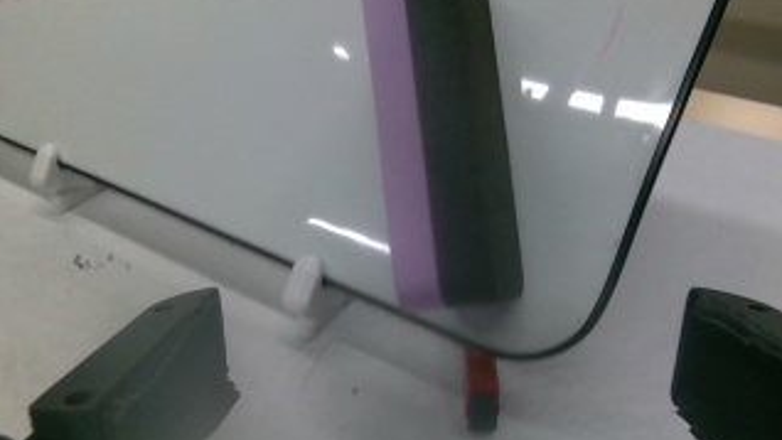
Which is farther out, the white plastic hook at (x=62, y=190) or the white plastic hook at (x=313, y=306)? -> white plastic hook at (x=62, y=190)
